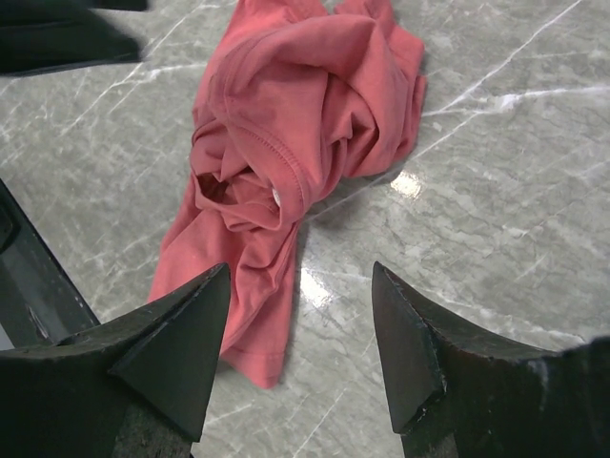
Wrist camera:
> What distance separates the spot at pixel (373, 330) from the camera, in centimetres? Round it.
32
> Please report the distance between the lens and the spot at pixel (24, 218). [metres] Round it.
0.51
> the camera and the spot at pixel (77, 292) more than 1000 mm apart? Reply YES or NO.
NO
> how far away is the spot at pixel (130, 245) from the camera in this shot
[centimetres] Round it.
43
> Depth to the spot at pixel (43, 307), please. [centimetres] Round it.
47
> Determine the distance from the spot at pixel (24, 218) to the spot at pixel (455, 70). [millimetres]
562
